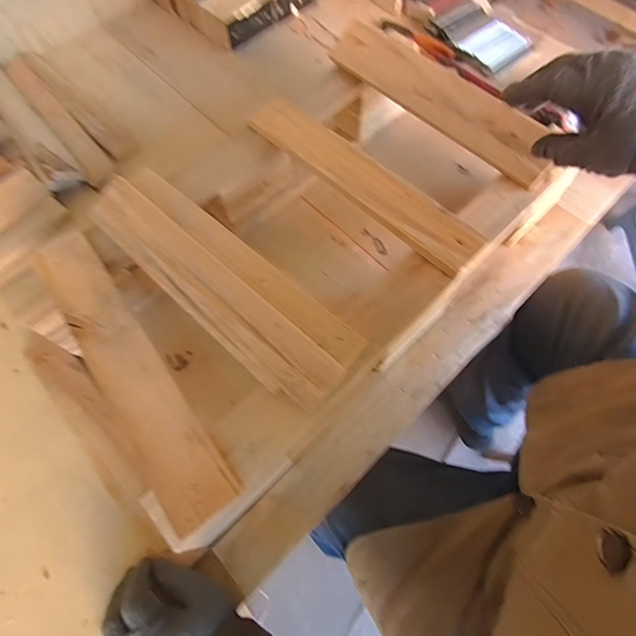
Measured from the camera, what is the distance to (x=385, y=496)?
511 millimetres

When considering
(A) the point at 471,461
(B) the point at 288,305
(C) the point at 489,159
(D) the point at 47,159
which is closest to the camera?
(B) the point at 288,305

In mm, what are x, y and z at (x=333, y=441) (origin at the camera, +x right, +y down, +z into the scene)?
(18, 142, 465)

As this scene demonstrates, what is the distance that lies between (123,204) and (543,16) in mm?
2035

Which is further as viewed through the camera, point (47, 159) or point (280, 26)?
point (280, 26)

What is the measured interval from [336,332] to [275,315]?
0.062 meters

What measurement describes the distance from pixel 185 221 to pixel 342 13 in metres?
0.671

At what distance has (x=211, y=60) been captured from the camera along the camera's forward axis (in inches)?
30.67

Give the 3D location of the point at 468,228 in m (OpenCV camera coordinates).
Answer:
(0.169, -0.101, 0.452)

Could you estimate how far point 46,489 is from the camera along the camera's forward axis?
1.563 feet

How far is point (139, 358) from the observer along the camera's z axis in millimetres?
393

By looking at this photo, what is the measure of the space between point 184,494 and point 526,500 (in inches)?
12.79

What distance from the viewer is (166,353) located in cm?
53.7

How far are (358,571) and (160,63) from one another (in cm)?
93.5

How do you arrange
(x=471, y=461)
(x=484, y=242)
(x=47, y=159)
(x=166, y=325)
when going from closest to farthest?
(x=484, y=242) → (x=166, y=325) → (x=47, y=159) → (x=471, y=461)

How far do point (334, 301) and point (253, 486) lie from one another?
0.262 meters

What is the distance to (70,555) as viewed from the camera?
444mm

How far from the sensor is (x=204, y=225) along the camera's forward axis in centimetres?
45.4

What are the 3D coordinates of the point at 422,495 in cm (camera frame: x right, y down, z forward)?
(12.9, 21.8, 49.6)

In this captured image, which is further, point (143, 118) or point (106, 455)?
point (143, 118)

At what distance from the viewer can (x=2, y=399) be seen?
521 mm

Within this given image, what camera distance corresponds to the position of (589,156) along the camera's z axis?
34.2 centimetres

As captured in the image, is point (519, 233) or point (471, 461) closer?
point (519, 233)
